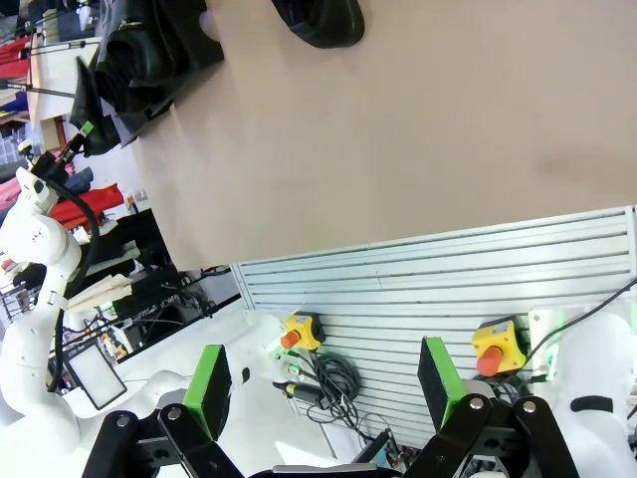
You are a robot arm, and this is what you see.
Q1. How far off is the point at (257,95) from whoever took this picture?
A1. It's about 56.0 cm away.

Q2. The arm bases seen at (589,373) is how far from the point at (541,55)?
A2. approx 48.5 cm

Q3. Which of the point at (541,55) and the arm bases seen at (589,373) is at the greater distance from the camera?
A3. The farther one is the arm bases seen at (589,373).

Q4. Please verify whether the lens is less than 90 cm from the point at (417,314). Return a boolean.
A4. true

